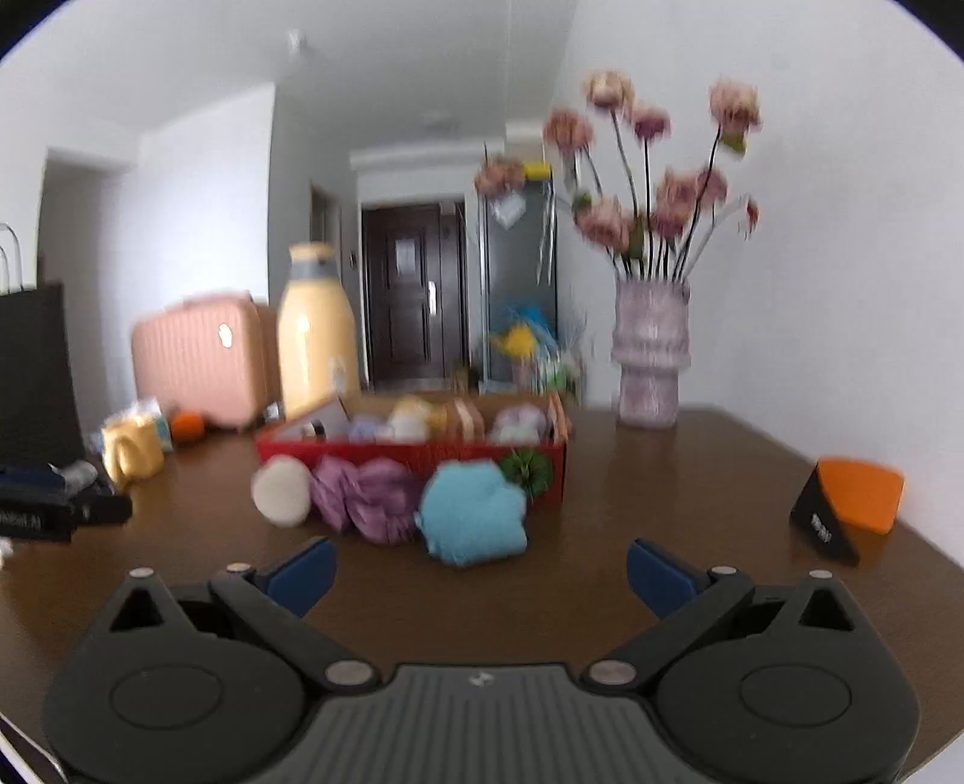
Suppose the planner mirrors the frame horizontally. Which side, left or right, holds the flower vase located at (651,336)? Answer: Left.
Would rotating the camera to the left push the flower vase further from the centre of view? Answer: Yes.
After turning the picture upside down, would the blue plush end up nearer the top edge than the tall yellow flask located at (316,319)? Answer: Yes.
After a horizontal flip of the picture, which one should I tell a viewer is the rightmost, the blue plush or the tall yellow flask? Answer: The tall yellow flask.
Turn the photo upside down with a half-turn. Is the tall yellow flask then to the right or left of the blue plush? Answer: Right.
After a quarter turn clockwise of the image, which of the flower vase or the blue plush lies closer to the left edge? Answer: The blue plush.
